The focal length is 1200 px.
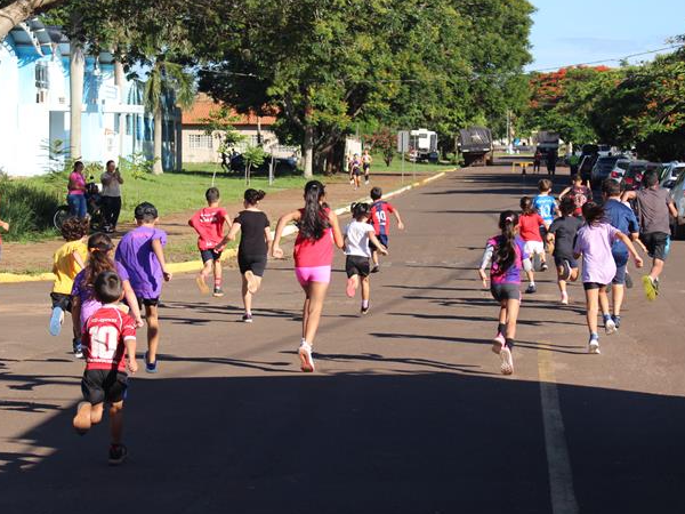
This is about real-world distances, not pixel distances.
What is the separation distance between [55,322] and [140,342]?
317cm

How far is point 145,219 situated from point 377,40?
28241mm

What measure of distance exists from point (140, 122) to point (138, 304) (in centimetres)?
5642

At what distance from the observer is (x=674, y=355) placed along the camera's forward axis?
12.0 m

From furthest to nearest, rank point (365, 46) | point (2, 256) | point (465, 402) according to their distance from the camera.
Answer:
point (365, 46), point (2, 256), point (465, 402)

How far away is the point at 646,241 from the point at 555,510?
11127 mm

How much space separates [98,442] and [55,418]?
101 cm

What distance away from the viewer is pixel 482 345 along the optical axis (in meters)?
12.8

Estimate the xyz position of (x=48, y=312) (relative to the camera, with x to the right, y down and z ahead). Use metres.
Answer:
(-3.88, 0.73, 15.77)

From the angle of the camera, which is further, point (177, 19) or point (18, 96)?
point (18, 96)

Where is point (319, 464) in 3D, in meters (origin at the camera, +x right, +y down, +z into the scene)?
(-0.15, 1.29, 7.50)

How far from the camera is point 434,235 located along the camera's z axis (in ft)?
95.7

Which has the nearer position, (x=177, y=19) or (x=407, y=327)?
(x=407, y=327)

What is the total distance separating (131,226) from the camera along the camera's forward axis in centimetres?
2943

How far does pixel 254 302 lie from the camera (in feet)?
55.5

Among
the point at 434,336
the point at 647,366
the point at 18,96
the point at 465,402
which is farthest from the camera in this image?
the point at 18,96

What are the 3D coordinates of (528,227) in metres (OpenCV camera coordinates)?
(2.67, -0.42, 17.30)

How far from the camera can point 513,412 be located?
913cm

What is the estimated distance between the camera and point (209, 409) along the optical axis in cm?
933

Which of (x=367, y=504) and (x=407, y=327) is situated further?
(x=407, y=327)

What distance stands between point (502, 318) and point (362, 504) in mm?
4873

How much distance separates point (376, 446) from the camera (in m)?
8.01

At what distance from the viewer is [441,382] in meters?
10.6
